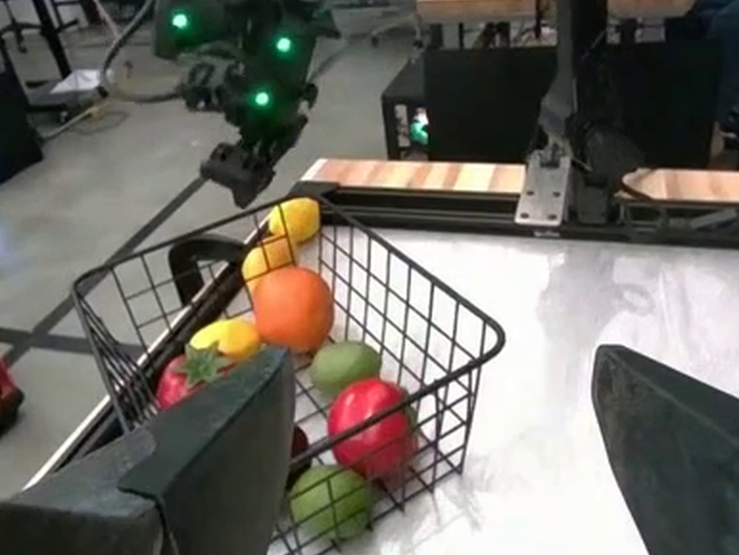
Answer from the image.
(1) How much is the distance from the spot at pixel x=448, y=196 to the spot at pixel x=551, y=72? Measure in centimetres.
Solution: about 111 cm
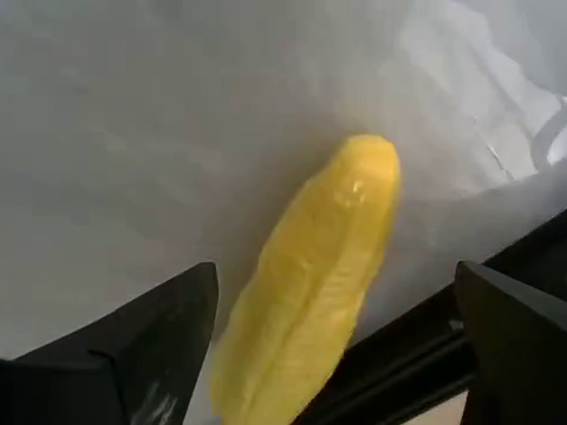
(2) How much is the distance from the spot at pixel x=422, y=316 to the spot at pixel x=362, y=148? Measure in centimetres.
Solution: about 11 cm
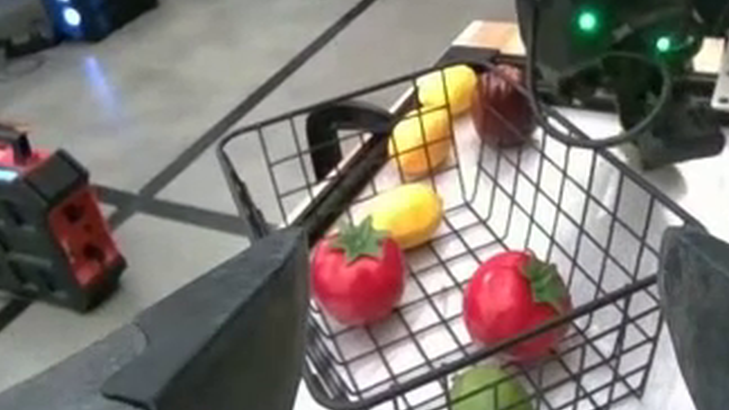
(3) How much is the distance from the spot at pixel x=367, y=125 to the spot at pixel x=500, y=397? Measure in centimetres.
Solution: about 37 cm
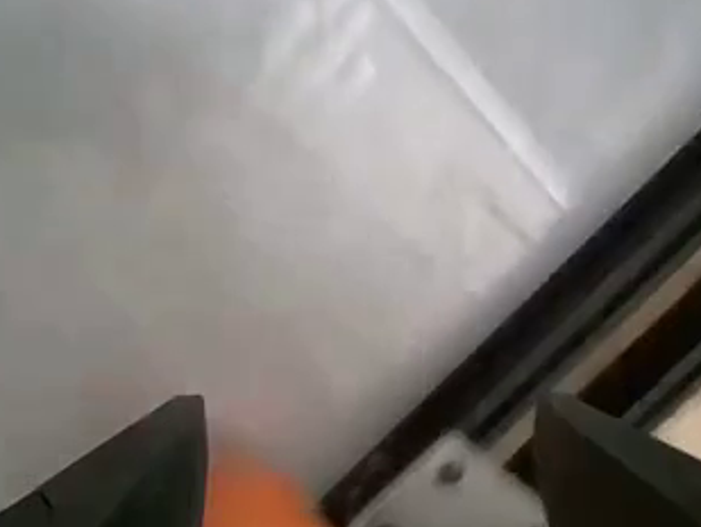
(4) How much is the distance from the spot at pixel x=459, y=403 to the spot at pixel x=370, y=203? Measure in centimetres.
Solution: about 8 cm
